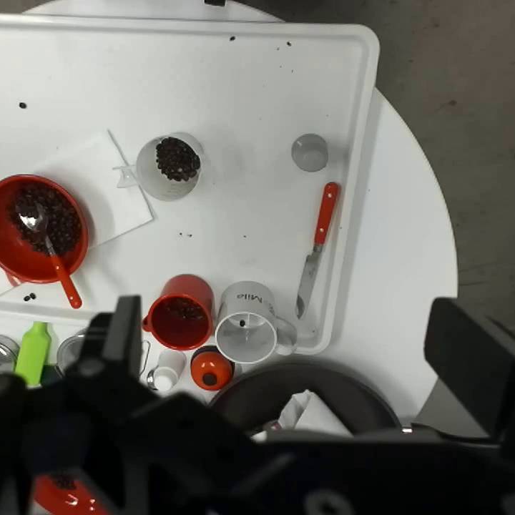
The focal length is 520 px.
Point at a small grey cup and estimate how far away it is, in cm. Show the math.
Location: (310, 153)
Edge pixels: (310, 134), (310, 172)
Span in pixels = 172 - 134 = 38 px
Real span ~ 4.8 cm
Distance = focal length * real span / span in pixels = 520 * 4.8 / 38 = 65.7 cm
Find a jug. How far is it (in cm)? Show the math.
Location: (154, 184)
Edge pixels: (147, 142), (193, 188)
Span in pixels = sqrt((193 - 147)**2 + (188 - 142)**2) = 65 px
Real span ~ 8.8 cm
Distance = focal length * real span / span in pixels = 520 * 8.8 / 65 = 70.4 cm
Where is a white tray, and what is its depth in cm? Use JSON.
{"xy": [269, 108], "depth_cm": 68.6}
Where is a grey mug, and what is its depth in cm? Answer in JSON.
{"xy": [247, 332], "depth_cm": 78.1}
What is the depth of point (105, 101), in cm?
71.8
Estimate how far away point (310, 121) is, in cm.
68.3
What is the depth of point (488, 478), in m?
0.077
